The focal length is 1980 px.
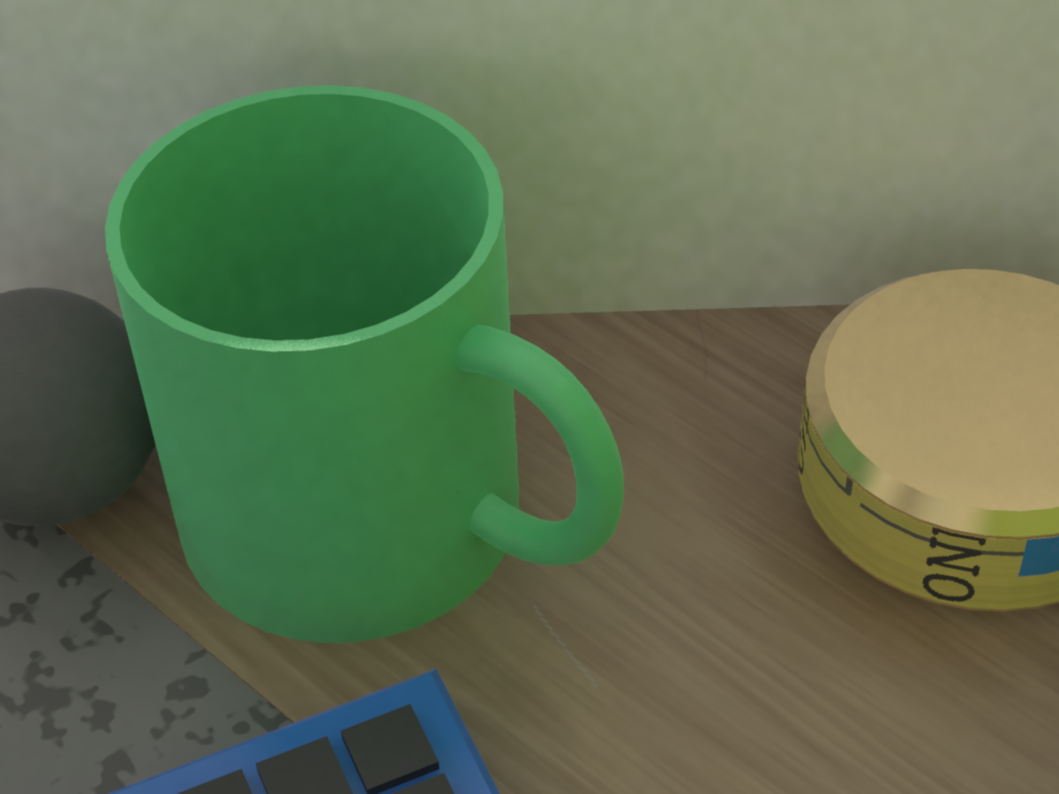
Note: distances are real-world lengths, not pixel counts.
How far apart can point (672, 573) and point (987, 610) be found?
73mm

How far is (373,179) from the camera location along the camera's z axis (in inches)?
18.01

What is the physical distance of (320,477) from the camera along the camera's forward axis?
0.414 meters

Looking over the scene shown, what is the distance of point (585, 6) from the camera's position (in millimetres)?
456

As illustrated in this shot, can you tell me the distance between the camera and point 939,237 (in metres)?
0.510

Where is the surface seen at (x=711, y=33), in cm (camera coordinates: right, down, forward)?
(4.3, -8.5, 46.2)

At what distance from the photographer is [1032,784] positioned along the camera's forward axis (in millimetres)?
425

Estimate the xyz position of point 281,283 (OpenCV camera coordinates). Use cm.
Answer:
(-6.0, -2.7, 48.0)

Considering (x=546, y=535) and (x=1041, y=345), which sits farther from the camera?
(x=1041, y=345)

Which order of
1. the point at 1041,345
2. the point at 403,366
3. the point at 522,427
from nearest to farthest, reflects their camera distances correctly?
the point at 403,366, the point at 1041,345, the point at 522,427

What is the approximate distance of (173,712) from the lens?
44.6 cm

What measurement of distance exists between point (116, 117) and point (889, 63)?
0.185 metres

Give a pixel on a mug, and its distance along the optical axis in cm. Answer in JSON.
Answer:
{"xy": [357, 424], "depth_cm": 40.4}

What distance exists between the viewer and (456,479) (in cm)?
43.3

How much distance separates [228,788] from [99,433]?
0.090 meters

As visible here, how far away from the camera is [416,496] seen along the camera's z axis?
427 millimetres

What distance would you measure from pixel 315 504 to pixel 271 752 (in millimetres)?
54

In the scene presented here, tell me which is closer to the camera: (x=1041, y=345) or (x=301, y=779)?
(x=301, y=779)
